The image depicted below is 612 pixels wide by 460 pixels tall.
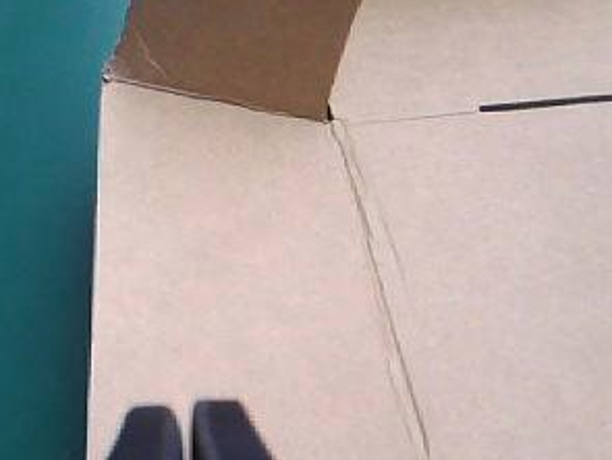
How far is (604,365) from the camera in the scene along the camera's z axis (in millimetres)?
339

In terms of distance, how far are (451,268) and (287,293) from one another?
5.9 centimetres

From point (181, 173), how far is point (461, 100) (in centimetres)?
12.7

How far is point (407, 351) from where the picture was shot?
343 mm

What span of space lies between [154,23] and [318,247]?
11.3 cm

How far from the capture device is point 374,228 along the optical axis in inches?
15.18

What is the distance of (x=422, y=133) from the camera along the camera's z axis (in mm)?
426

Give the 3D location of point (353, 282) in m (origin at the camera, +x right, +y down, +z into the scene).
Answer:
(0.016, 0.018, 0.363)

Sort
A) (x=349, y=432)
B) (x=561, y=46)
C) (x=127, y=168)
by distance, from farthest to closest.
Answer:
(x=561, y=46), (x=127, y=168), (x=349, y=432)

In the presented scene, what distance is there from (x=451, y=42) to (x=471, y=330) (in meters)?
0.171

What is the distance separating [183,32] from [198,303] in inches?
4.75

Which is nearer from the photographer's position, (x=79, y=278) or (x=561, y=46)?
(x=79, y=278)

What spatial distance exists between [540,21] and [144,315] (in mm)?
249

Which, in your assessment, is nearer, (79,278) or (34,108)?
(79,278)

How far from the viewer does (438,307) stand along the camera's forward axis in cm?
35.6

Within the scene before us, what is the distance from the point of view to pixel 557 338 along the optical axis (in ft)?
1.137

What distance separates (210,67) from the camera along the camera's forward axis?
1.360 feet

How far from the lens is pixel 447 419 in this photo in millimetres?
324

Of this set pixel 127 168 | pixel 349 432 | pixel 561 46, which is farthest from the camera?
pixel 561 46

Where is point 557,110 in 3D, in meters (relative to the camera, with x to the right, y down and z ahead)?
(0.101, -0.049, 0.435)

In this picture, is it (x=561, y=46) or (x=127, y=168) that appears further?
(x=561, y=46)

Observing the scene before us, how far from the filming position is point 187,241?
0.366m

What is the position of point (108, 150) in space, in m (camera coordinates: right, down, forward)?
(-0.076, -0.031, 0.390)
